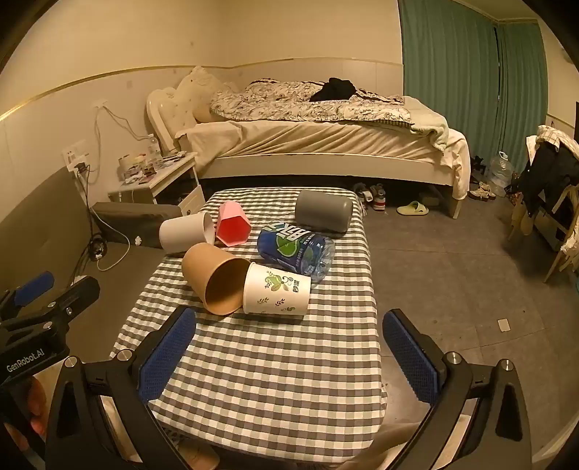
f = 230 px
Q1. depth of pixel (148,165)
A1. about 1099 mm

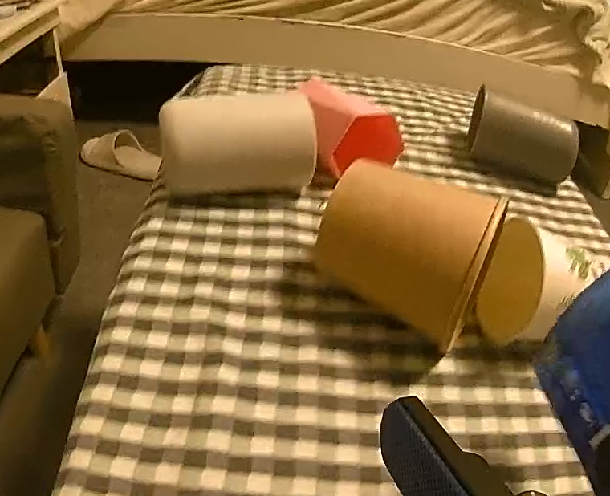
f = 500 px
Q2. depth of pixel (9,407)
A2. about 675 mm

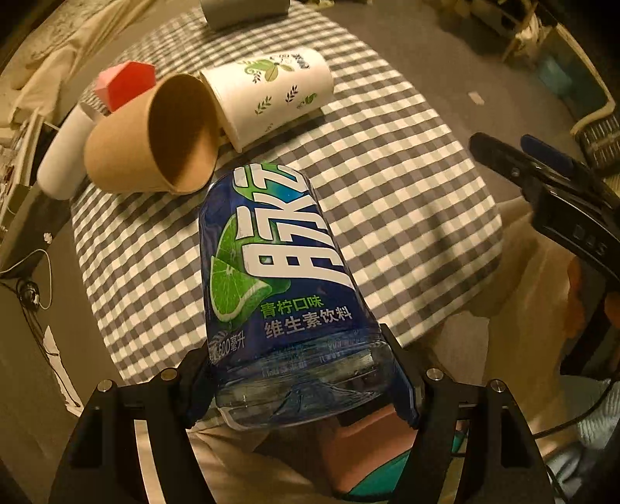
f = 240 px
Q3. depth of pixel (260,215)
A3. about 93 mm

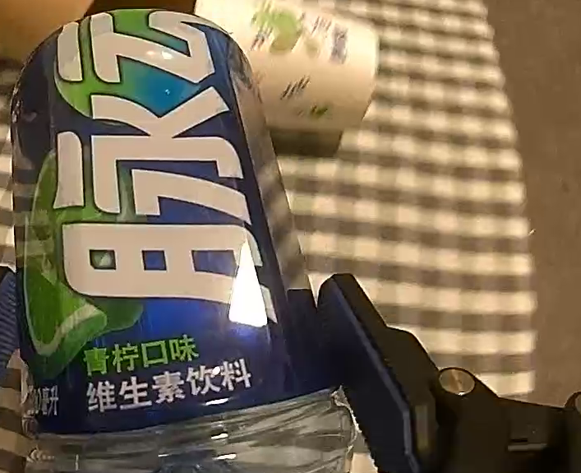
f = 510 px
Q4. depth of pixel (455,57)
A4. about 275 mm

